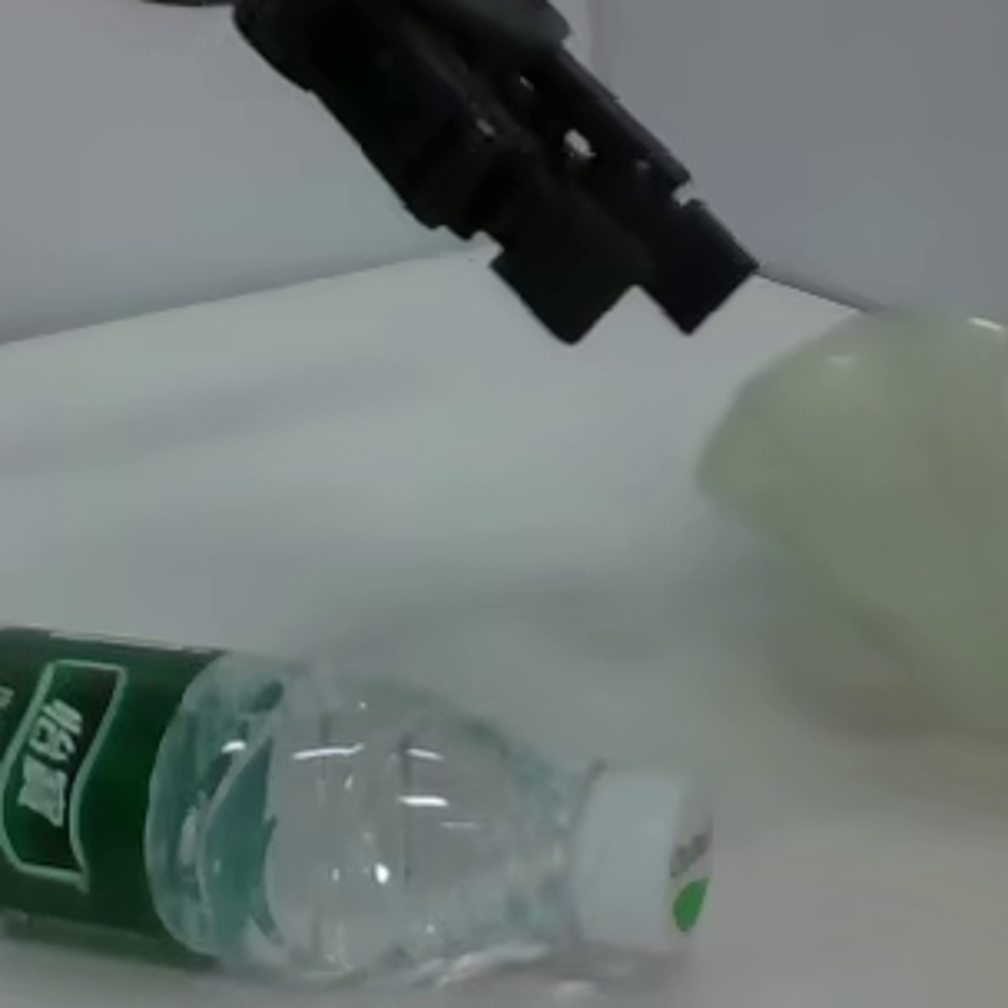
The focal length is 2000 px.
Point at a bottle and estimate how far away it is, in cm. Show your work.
Position in the image: (250, 810)
Edges: (240, 973), (287, 662)
Span in pixels = √((287 - 240)² + (973 - 662)²) = 315 px
Real span ≈ 5.9 cm
Distance = focal length · real span / span in pixels = 2000 · 5.9 / 315 = 37.5 cm
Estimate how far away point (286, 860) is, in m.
0.367
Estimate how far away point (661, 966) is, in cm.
38.6
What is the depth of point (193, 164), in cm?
86.9
